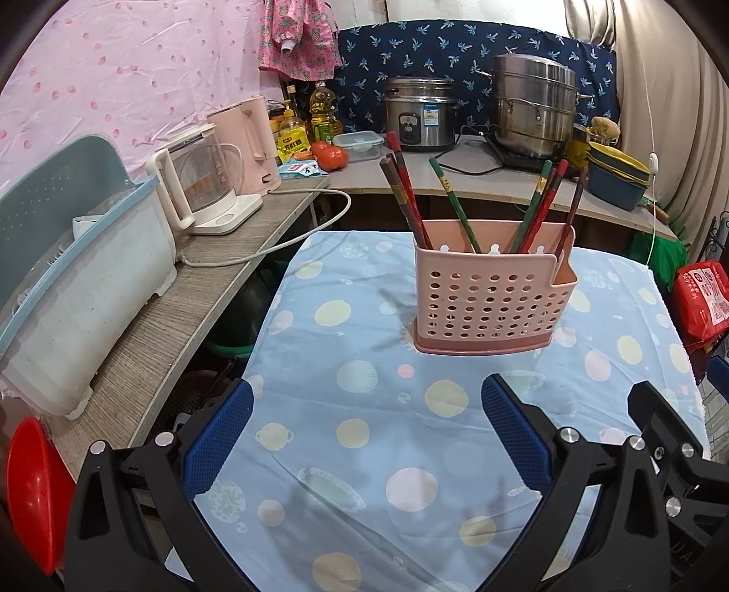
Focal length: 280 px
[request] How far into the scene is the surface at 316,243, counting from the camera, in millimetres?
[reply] 531 mm
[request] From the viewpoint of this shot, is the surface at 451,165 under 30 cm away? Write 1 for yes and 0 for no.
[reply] 0
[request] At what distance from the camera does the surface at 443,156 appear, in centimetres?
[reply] 78.3 cm
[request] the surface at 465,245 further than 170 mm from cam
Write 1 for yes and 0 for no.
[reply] 1
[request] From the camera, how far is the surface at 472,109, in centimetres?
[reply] 90.1 cm
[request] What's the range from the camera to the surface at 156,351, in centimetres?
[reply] 29.1 cm
